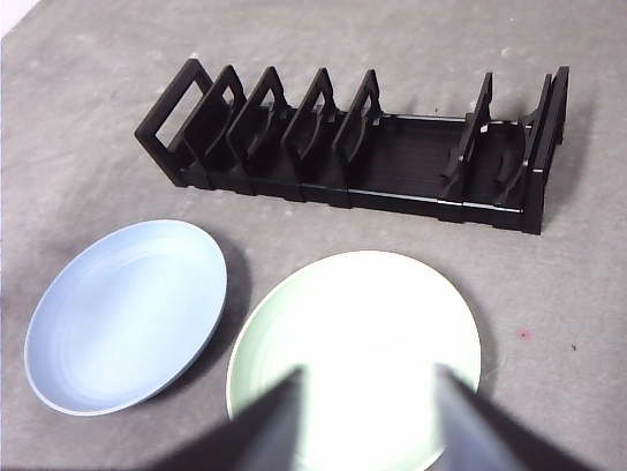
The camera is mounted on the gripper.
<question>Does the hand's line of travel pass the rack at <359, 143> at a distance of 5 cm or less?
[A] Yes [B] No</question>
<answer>[A]</answer>
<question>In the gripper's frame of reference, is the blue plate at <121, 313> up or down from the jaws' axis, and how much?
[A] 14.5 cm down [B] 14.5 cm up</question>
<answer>[A]</answer>
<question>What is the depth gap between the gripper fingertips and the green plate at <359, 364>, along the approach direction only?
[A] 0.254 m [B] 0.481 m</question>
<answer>[A]</answer>
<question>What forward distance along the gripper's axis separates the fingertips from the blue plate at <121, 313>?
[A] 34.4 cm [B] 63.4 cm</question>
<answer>[A]</answer>
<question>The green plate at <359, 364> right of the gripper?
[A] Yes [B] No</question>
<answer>[B]</answer>
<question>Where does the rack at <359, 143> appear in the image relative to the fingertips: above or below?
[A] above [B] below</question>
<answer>[A]</answer>
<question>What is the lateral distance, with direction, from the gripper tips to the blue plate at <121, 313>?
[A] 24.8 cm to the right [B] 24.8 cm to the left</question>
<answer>[B]</answer>
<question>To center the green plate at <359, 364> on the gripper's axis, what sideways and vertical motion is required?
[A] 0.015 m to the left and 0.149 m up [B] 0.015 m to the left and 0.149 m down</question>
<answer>[B]</answer>
